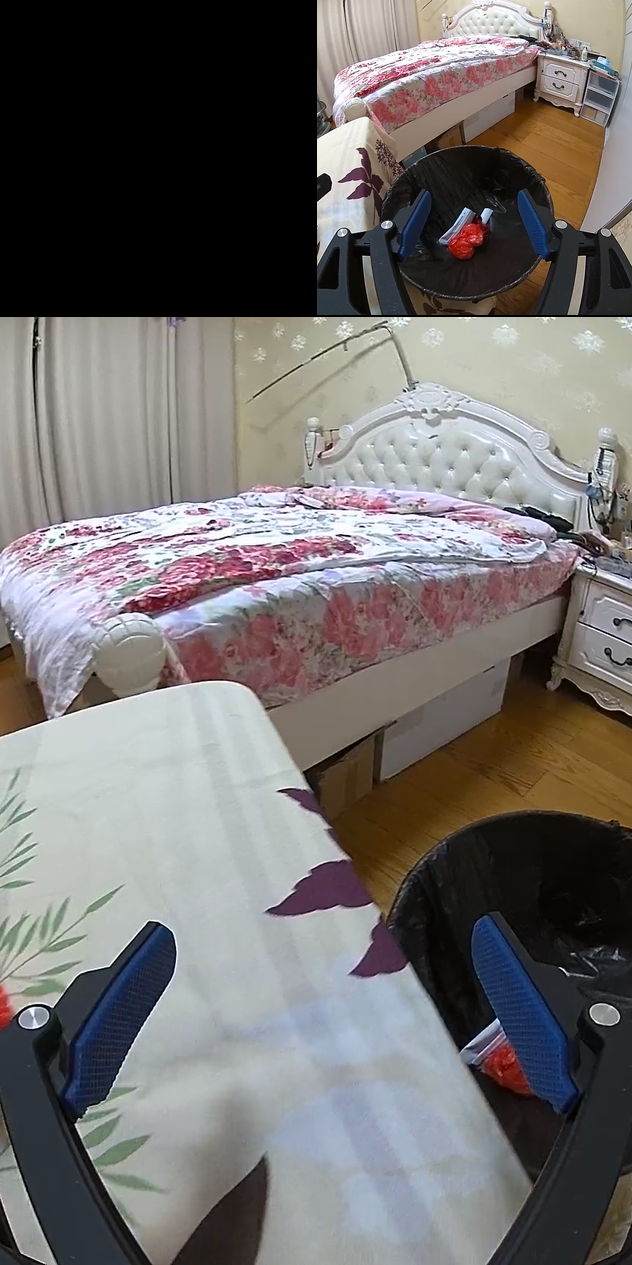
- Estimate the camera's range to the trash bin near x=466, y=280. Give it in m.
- About 0.188 m
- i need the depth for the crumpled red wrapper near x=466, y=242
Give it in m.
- About 0.267 m
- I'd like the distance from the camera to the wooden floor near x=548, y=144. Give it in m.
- About 1.153 m
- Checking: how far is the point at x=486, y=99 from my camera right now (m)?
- About 1.087 m
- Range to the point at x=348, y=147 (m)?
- About 0.251 m
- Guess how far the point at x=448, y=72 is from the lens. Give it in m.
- About 0.747 m
